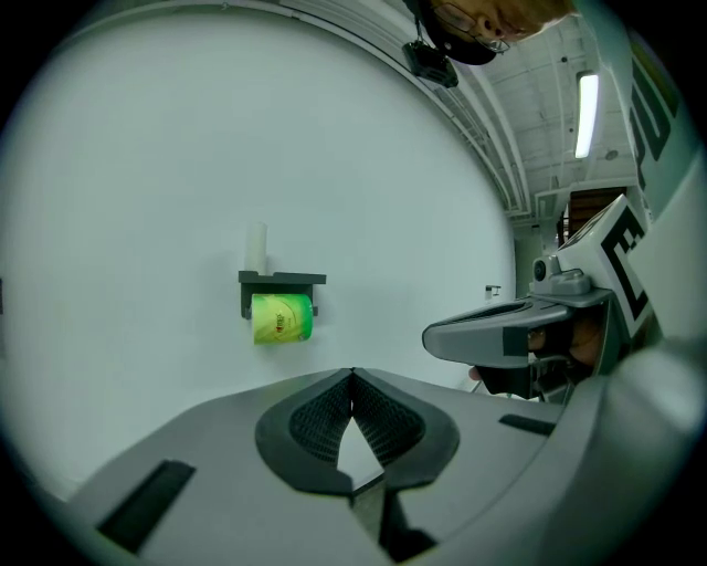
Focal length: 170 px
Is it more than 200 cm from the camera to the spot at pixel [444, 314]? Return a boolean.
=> false
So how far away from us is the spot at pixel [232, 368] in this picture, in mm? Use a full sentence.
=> The spot at pixel [232, 368] has a depth from the camera of 296 mm.
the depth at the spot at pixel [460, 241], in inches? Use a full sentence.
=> The spot at pixel [460, 241] appears at a camera distance of 33.8 in.
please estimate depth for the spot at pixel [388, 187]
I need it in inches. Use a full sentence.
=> The spot at pixel [388, 187] is at a depth of 21.3 in.
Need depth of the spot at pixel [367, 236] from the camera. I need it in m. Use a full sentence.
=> The camera sees the spot at pixel [367, 236] at a depth of 0.490 m.
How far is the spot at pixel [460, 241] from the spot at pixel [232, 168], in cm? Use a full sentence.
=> Measured point to point, the spot at pixel [460, 241] and the spot at pixel [232, 168] are 106.4 cm apart.
